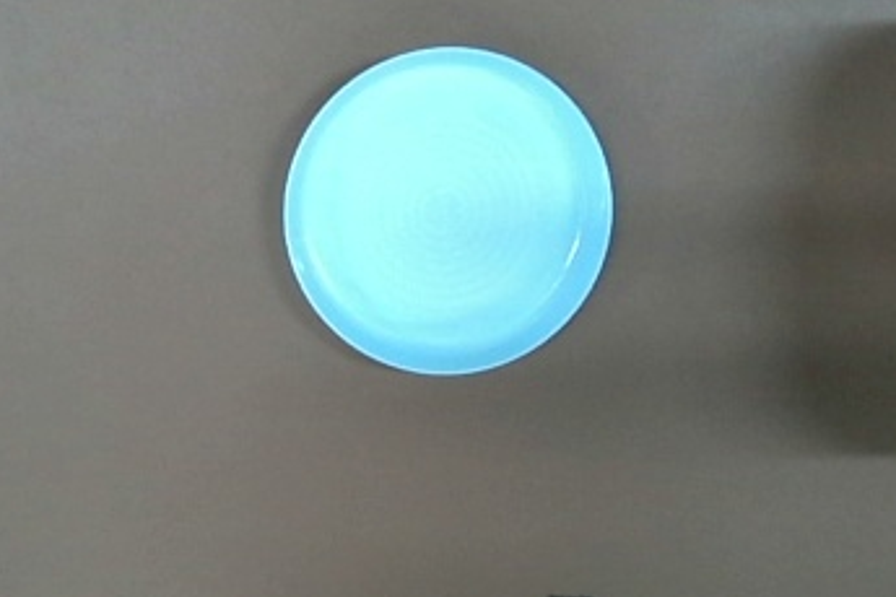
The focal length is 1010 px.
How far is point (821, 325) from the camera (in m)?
0.60
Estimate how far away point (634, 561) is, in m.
0.62
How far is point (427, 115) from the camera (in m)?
0.57
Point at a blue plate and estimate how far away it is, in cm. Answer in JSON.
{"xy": [448, 195], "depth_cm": 58.1}
